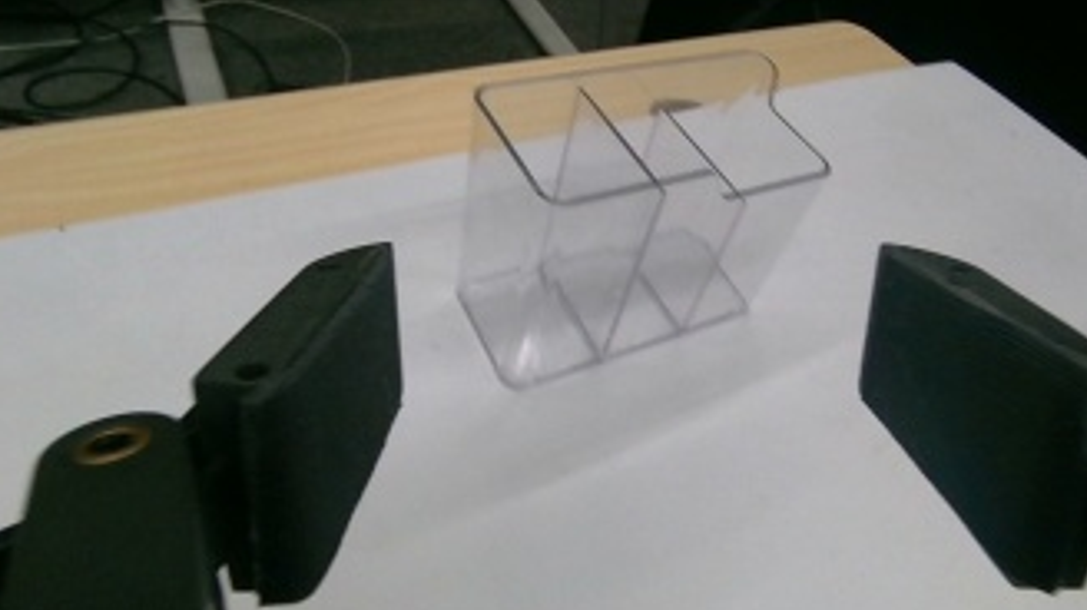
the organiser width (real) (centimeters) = 14.3
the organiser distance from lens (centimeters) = 24.5
